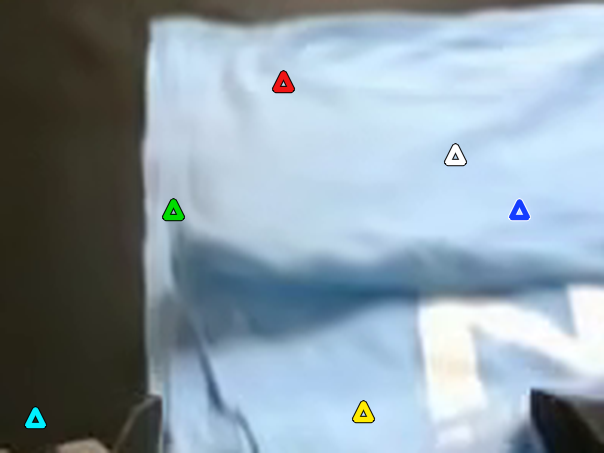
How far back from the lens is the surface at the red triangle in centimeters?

42.7 cm

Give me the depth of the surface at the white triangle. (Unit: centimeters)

37.7 cm

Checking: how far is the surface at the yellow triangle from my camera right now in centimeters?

27.3 cm

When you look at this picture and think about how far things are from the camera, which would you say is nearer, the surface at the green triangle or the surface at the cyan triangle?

the surface at the cyan triangle

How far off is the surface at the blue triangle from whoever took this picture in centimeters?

34.5 cm

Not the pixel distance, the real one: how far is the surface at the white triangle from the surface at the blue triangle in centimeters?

4.2 cm

